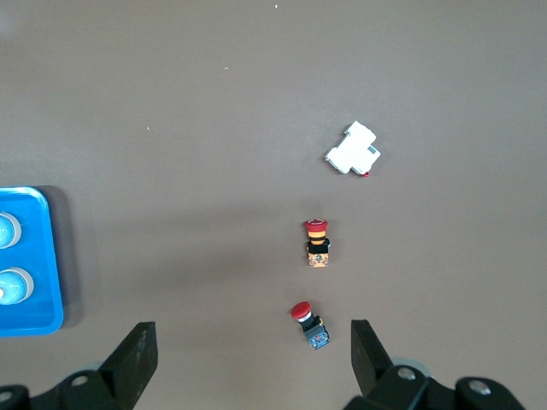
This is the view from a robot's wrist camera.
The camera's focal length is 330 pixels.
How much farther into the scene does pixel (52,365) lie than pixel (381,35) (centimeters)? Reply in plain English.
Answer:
Depth difference is 8.2 centimetres.
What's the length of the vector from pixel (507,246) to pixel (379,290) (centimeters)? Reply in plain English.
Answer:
23.7 centimetres
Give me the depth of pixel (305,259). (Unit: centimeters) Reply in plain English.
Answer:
Estimated at 58.7 centimetres.
